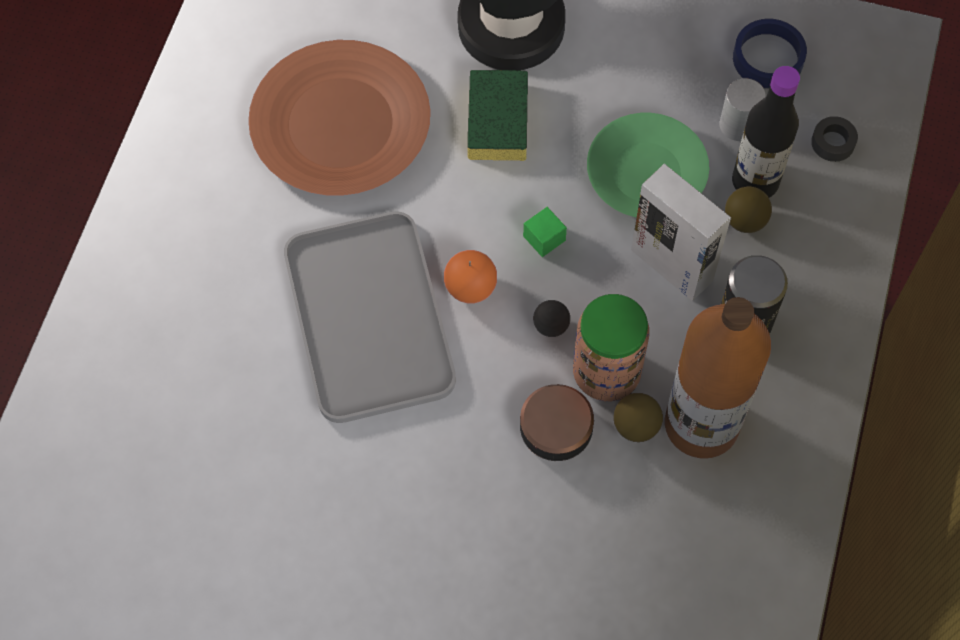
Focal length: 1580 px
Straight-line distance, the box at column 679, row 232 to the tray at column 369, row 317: 0.39 meters.
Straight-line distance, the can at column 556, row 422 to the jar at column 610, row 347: 0.13 meters.
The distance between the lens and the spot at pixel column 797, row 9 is 2.09 meters.
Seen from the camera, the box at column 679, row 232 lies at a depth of 1.81 meters.
